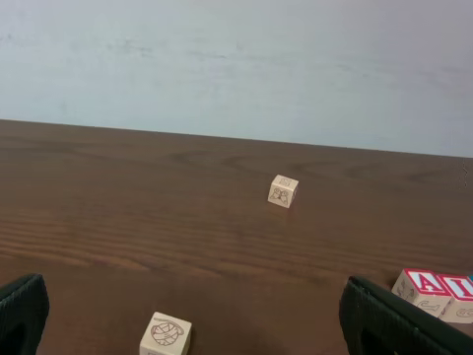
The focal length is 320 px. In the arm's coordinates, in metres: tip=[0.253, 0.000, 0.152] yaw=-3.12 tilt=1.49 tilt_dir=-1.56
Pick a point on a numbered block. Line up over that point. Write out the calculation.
Numbered block: pixel (468, 304)
Spot straight below the gripper: below the image
Offset right in the image ≈ 0.255 m
Offset up in the image ≈ 0.118 m
Image right, in the arm's axes = (cos(yaw), sin(yaw)) = (cos(-3.12), sin(-3.12)) = (-1.000, -0.022)
Image up, in the arm's axes = (-sin(yaw), cos(yaw)) = (0.022, -1.000)
Move = offset right × image right + offset up × image up = 0.255 × (-1.000, -0.022) + 0.118 × (0.022, -1.000) = (-0.252, -0.124) m
New position = tip + move = (0.253, 0.000) + (-0.252, -0.124) = (0.001, -0.124) m
Length of the move = √((-0.252)² + (-0.124)²) = 0.281 m
Lined up before the move (within 0.02 m)? 0.281 ≥ 0.02, so no
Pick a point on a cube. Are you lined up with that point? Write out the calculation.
Cube: pixel (168, 331)
Spot straight below the gripper: below the image
Offset right in the image ≈ -0.005 m
Offset up in the image ≈ 0.079 m
Image right, in the arm's axes = (cos(yaw), sin(yaw)) = (cos(-3.12), sin(-3.12)) = (-1.000, -0.022)
Image up, in the arm's axes = (-sin(yaw), cos(yaw)) = (0.022, -1.000)
Move = offset right × image right + offset up × image up = -0.005 × (-1.000, -0.022) + 0.079 × (0.022, -1.000) = (0.007, -0.079) m
New position = tip + move = (0.253, 0.000) + (0.007, -0.079) = (0.260, -0.079) m
Length of the move = √(0.007² + (-0.079)²) = 0.079 m
Lined up (within 0.02 m)? 0.079 ≥ 0.02, so no
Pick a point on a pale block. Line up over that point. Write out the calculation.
Pale block: pixel (282, 192)
Spot straight below the gripper: below the image
Offset right in the image ≈ 0.132 m
Offset up in the image ≈ 0.289 m
Image right, in the arm's axes = (cos(yaw), sin(yaw)) = (cos(-3.12), sin(-3.12)) = (-1.000, -0.022)
Image up, in the arm's axes = (-sin(yaw), cos(yaw)) = (0.022, -1.000)
Move = offset right × image right + offset up × image up = 0.132 × (-1.000, -0.022) + 0.289 × (0.022, -1.000) = (-0.126, -0.292) m
New position = tip + move = (0.253, 0.000) + (-0.126, -0.292) = (0.127, -0.292) m
Length of the move = √((-0.126)² + (-0.292)²) = 0.318 m
Lined up before the move (within 0.02 m)? 0.318 ≥ 0.02, so no
